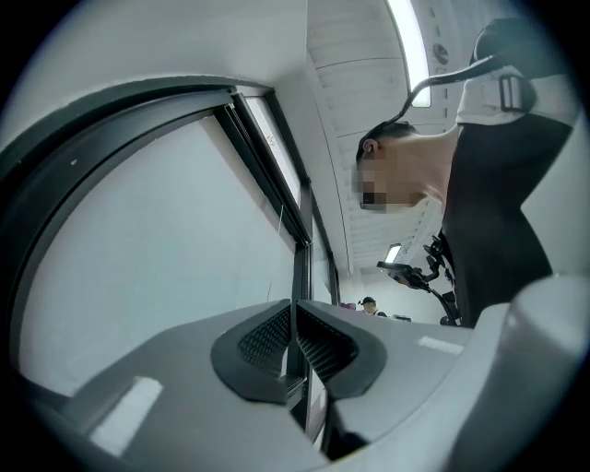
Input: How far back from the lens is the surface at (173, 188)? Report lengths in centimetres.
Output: 23.9 centimetres
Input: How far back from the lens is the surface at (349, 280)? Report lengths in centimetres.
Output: 372.1 centimetres
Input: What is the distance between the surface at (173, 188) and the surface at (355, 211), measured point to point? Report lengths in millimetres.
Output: 2400 millimetres
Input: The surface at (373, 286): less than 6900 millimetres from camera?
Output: yes
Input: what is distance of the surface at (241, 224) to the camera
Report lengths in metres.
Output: 0.461 metres
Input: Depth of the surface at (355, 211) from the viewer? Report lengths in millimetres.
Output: 2247 millimetres
